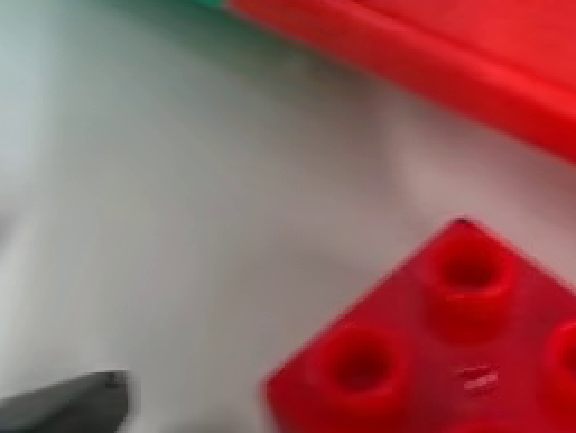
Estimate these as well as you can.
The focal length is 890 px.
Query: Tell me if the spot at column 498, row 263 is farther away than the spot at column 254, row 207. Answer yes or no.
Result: No.
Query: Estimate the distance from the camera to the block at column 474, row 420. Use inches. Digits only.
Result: 3.3
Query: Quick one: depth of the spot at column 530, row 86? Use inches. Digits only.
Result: 3.4
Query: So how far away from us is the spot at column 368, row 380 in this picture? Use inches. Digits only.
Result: 3.6
